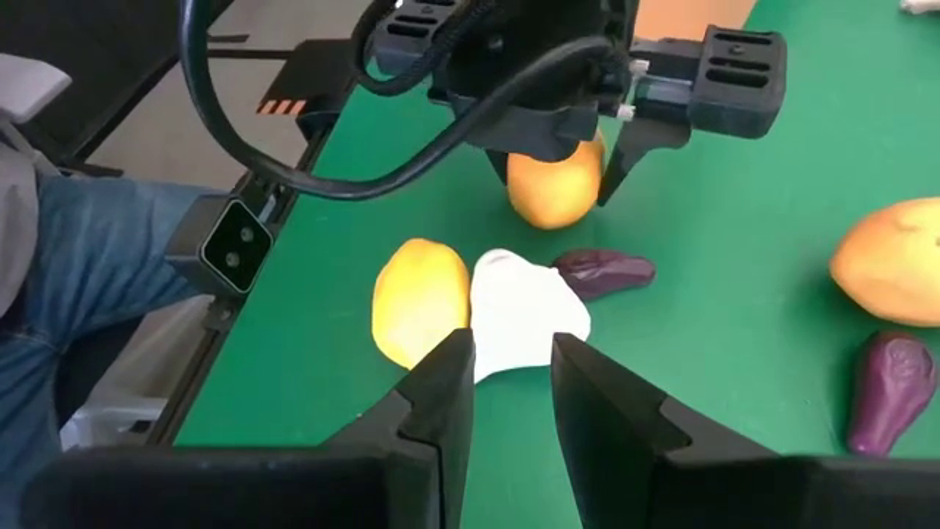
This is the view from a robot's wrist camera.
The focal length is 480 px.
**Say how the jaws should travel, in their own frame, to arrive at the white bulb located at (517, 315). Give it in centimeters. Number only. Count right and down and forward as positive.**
(1.0, 3.8, 9.3)

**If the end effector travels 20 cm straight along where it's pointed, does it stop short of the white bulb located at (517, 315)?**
no

